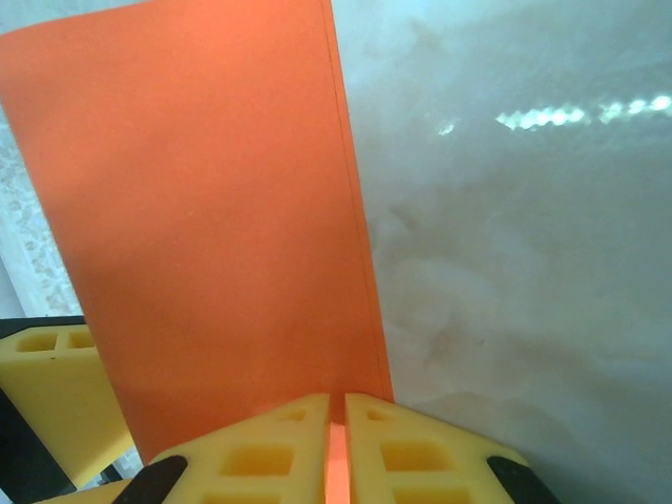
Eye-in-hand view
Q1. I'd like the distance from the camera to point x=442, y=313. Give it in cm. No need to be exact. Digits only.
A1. 7

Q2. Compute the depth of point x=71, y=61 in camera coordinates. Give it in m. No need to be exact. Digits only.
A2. 0.08

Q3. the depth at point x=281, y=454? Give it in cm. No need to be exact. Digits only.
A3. 7

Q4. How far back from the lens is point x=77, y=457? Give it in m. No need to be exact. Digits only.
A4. 0.12

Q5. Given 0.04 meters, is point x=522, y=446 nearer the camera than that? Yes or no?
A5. No

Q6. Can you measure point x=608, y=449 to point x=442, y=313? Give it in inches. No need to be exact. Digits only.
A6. 1

